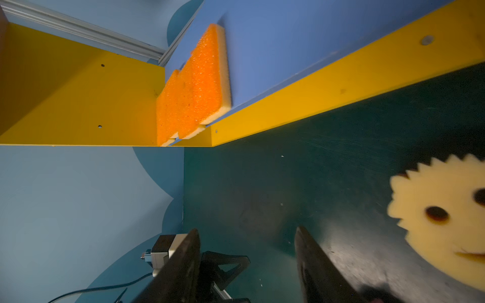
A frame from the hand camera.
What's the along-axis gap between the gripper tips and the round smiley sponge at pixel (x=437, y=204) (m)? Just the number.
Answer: 0.050
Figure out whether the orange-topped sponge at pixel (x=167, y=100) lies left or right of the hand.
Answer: left
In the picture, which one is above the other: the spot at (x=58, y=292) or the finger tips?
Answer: the finger tips
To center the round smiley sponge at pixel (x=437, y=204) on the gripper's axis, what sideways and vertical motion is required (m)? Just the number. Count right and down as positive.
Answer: [0.179, 0.034]
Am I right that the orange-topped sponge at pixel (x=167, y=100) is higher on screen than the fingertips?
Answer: yes
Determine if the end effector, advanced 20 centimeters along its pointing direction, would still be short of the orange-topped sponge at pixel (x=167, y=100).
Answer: yes
